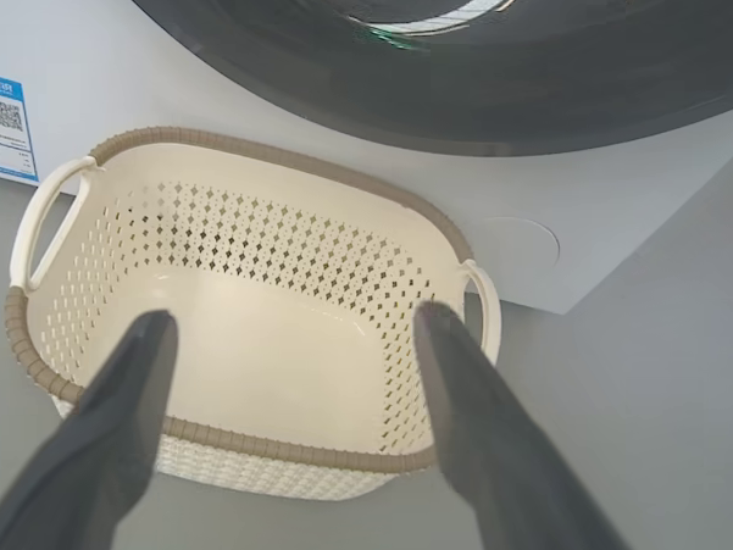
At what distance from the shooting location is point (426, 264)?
1.534 feet

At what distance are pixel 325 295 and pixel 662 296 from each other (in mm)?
383

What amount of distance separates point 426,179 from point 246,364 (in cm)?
20.3

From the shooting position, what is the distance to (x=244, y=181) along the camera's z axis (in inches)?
17.49

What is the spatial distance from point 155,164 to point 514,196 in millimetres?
270

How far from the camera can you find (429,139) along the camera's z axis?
0.370 metres

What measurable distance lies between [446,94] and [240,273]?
25.2 cm

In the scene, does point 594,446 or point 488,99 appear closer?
point 488,99

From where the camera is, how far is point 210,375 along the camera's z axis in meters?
0.469

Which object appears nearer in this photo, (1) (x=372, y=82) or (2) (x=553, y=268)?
(1) (x=372, y=82)

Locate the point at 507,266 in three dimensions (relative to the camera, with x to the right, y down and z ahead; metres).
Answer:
(0.123, -0.008, 0.536)

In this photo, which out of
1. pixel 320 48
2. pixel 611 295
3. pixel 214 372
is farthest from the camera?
pixel 611 295

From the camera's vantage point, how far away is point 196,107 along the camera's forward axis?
407 millimetres

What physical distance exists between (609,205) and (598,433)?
20.0cm

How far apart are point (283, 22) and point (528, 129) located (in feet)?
0.510

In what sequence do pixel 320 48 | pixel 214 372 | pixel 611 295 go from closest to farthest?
pixel 320 48, pixel 214 372, pixel 611 295

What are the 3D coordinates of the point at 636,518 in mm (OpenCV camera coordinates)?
(210, 190, 505)

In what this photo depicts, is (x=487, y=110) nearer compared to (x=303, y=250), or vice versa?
(x=487, y=110)

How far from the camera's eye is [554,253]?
0.519m

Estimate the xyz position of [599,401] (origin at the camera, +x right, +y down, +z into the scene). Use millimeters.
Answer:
(205, 111, 563)

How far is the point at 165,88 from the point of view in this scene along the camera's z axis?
1.291ft

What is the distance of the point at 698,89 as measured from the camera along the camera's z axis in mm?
329

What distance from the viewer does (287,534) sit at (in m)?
0.418
